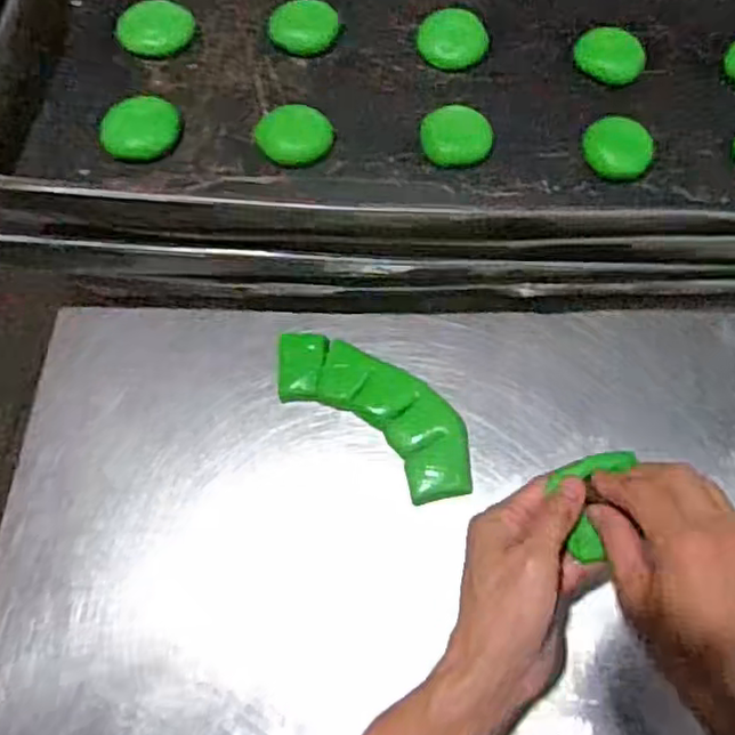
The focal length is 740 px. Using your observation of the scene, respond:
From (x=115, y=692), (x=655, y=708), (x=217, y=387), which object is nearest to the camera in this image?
(x=655, y=708)

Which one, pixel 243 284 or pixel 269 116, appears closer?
pixel 269 116

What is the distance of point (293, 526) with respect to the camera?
592 millimetres

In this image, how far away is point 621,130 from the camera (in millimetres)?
526

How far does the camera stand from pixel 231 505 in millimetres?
603

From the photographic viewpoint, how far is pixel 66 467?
2.032ft

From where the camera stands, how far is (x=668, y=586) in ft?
1.15

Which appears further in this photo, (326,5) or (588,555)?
(326,5)

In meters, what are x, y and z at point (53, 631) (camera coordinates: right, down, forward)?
(-0.220, 0.184, 0.583)

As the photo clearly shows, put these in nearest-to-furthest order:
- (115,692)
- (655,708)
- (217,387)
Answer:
(655,708) < (115,692) < (217,387)

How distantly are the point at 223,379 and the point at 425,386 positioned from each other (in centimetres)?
16.7

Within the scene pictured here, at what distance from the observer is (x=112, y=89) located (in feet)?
1.93

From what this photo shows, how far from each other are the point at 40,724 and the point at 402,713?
31.0 cm

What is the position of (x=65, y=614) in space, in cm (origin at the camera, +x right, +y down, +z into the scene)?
(-21.3, 17.4, 58.6)

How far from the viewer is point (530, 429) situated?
1.934 ft

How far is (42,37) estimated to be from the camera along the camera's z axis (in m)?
0.58

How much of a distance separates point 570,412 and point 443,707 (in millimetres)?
275

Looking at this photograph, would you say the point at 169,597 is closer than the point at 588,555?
No

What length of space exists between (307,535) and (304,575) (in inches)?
1.12

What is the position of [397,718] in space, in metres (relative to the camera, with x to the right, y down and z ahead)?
(0.018, 0.170, 0.384)

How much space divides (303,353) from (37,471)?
0.22m

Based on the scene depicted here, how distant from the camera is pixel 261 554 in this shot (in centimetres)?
58.9

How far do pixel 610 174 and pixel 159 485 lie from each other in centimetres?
42.3
